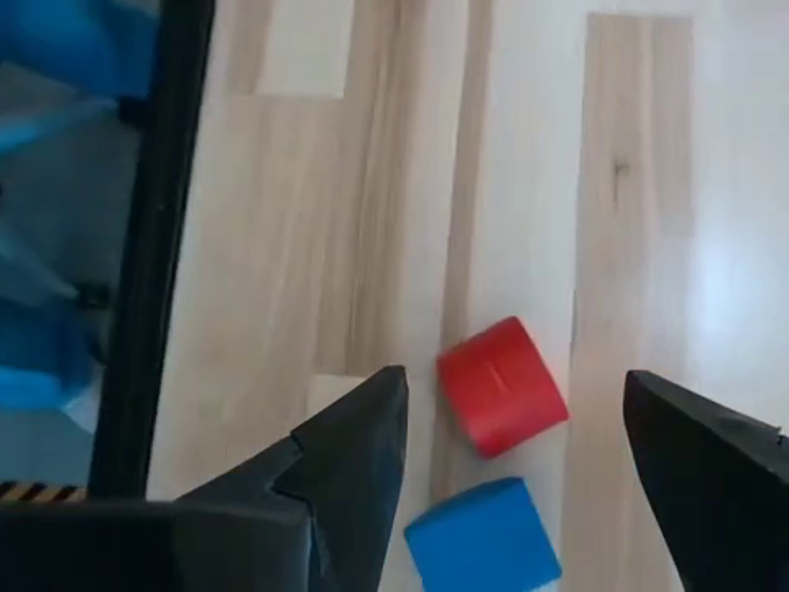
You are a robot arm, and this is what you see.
Project the fingertip-to-red block at (502, 383) vector onto the approach axis: how long is it (cm)? No need to be exact. 4 cm
would 5 cm of forward travel leave the gripper short of the blue block at (482, 535)
Reply YES or NO. NO
Up or down relative to the camera picture to get the arm pointing at the blue block at (482, 535)? down
